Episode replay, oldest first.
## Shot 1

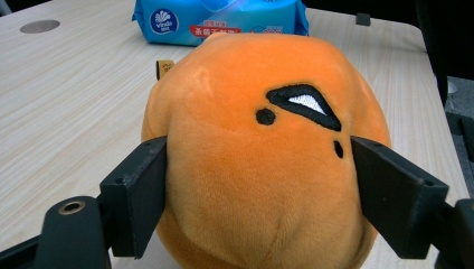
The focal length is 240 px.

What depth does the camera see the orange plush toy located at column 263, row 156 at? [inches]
Somewhere near 2.9 in.
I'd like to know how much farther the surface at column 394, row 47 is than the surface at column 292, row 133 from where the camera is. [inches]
About 9.8 in further away.
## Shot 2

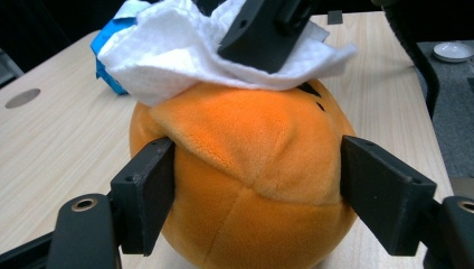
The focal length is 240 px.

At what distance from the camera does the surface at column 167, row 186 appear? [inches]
Depth: 3.1 in.
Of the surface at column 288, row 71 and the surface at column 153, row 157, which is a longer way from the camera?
The farther one is the surface at column 288, row 71.
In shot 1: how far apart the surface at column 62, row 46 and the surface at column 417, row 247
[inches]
15.4 in or so.
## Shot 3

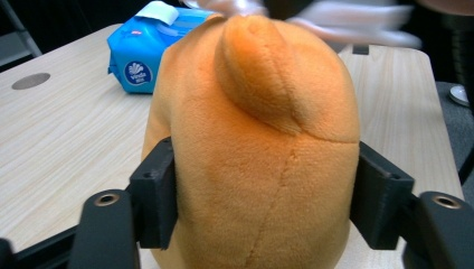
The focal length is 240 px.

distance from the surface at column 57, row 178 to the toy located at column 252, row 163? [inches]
I'd say 8.5 in.
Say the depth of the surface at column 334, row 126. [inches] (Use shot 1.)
I'd estimate 3.2 in.
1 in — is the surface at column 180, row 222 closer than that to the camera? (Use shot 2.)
no
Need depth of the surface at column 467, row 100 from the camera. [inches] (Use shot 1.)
Close to 52.0 in.
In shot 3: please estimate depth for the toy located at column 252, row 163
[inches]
Depth: 2.6 in.
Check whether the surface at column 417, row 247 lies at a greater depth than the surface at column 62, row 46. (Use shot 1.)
no
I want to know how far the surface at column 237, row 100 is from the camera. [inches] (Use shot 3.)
I'd estimate 2.6 in.
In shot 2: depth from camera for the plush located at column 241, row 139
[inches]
About 2.9 in from the camera.
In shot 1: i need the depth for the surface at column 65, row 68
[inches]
I'd estimate 10.6 in.
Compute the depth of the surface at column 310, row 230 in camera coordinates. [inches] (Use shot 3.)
Roughly 2.7 in.
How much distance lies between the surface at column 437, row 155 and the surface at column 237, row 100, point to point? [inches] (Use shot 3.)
Just about 8.4 in.
